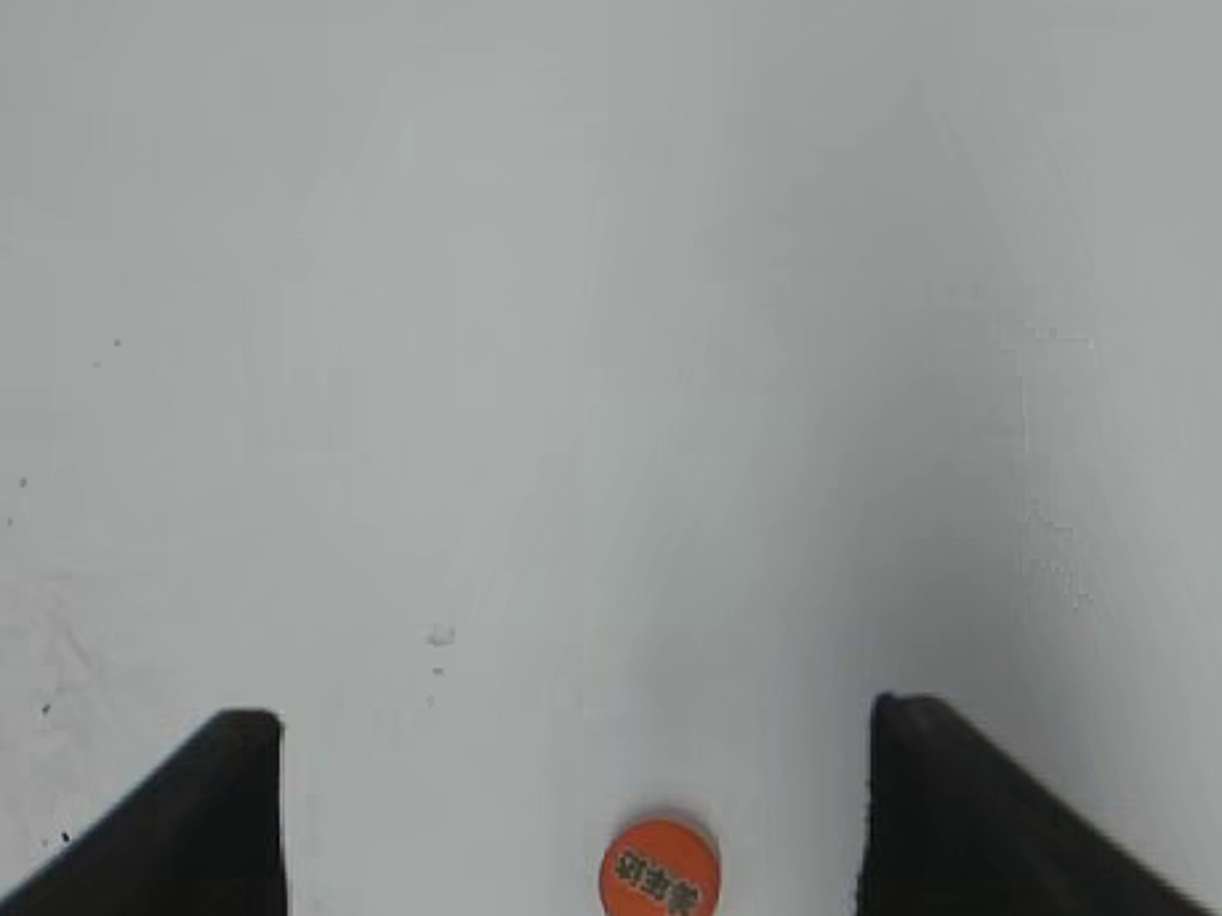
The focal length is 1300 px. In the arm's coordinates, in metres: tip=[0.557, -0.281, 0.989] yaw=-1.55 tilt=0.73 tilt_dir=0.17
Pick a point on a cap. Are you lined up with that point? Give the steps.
Cap: pixel (661, 880)
Where the gripper would land if lowered vertically: (676, 879)
Offset right in the image ≈ -0.004 m
Offset up in the image ≈ 0.000 m
Image right, in the arm's axes = (cos(yaw), sin(yaw)) = (cos(-1.55), sin(-1.55)) = (0.021, -1.000)
Image up, in the arm's axes = (-sin(yaw), cos(yaw)) = (1.000, 0.021)
Move = offset right × image right + offset up × image up = -0.004 × (0.021, -1.000) + 0.000 × (1.000, 0.021) = (0.000, 0.004) m
Goal = tip + move = (0.557, -0.281) + (0.000, 0.004) = (0.557, -0.277) m
Distance to move = √(0.000² + 0.004²) = 0.004 m
Lined up (within 0.02 m)? 0.004 < 0.02, so yes
